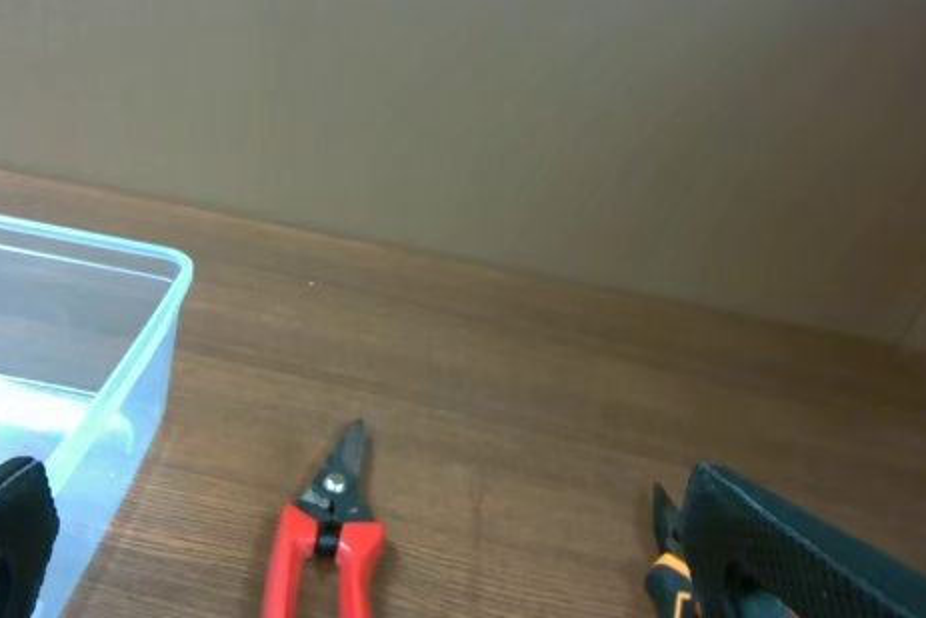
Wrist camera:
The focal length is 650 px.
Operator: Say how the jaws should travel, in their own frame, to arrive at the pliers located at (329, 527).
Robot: left 21 mm, then down 173 mm, then forward 154 mm
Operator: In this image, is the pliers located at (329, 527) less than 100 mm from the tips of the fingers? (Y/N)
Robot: N
